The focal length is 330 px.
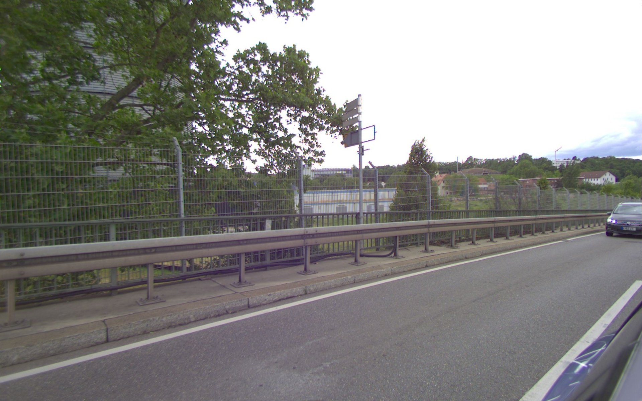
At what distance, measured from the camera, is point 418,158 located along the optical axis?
1411cm

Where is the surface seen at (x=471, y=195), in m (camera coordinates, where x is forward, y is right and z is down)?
(11.99, 5.59, -0.05)

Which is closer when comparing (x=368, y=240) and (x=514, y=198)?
(x=368, y=240)

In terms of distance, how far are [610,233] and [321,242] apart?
17234mm

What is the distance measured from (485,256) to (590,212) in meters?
18.4

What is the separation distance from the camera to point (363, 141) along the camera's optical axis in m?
7.75

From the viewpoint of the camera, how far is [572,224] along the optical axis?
1709 centimetres

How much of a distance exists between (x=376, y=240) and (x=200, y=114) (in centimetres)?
510

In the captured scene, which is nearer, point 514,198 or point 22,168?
point 22,168

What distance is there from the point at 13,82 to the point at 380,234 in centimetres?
687

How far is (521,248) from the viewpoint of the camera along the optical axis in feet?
34.2

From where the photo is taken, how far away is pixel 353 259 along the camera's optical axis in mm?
29437

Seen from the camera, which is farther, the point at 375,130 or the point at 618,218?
the point at 618,218

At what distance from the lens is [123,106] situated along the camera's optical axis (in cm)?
779

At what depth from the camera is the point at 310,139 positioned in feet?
34.8

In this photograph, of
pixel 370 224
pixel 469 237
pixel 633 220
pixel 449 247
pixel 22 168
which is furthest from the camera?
pixel 633 220

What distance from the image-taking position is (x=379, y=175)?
8.81m

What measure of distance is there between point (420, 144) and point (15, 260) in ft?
44.1

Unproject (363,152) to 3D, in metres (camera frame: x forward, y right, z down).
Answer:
(7.74, 1.10, -1.00)

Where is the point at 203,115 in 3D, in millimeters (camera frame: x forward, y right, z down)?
(7459, -2543, -1757)

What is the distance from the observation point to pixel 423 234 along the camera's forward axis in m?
9.57

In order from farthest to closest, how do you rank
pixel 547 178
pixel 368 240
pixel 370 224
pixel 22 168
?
pixel 547 178
pixel 368 240
pixel 370 224
pixel 22 168

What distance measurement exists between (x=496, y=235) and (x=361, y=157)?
7681 mm
